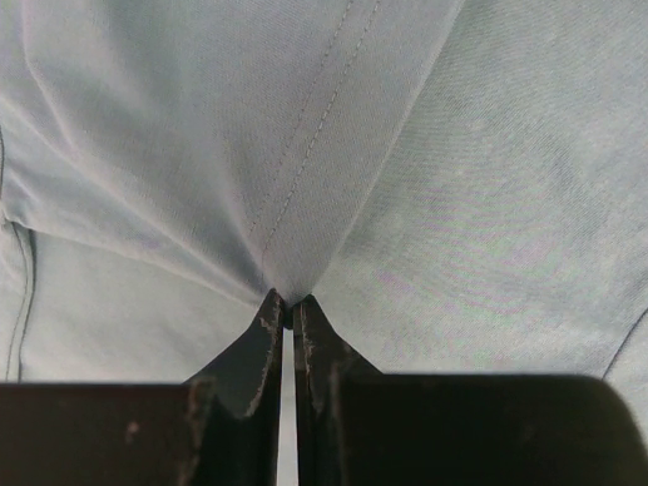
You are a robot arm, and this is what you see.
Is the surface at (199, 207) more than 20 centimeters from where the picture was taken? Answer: no
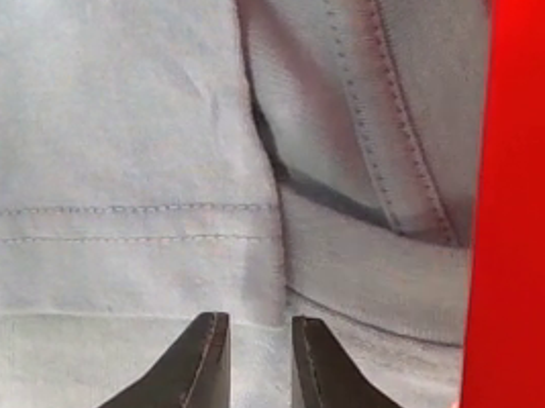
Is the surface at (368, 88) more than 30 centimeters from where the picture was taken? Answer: no
